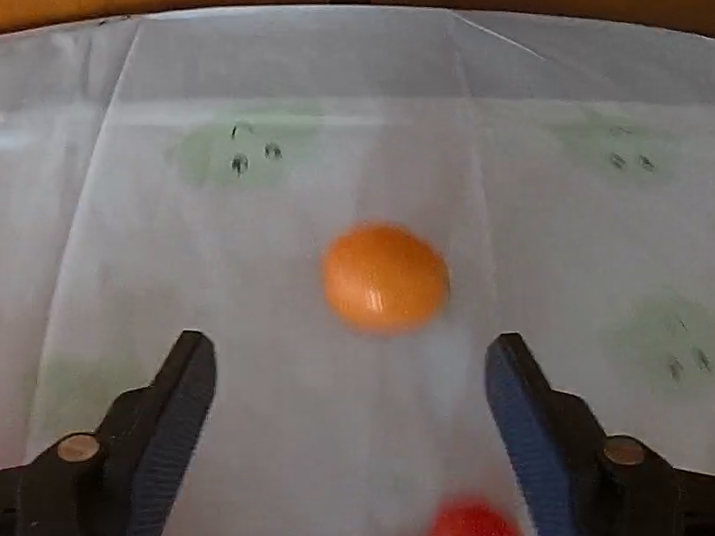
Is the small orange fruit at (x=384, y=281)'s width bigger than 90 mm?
No.

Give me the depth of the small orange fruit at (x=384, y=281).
165 mm.

